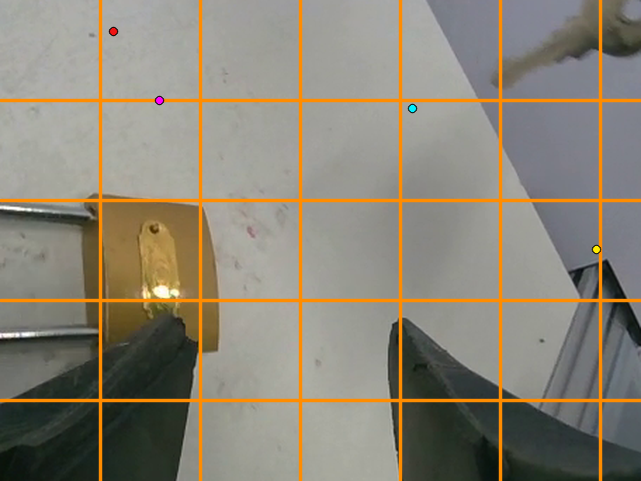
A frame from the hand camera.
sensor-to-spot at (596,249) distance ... 21.1 inches
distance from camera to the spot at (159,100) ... 9.9 inches
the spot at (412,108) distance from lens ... 15.4 inches
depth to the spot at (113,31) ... 9.6 inches
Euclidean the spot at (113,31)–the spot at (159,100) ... 1.3 inches
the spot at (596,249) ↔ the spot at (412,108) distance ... 9.8 inches
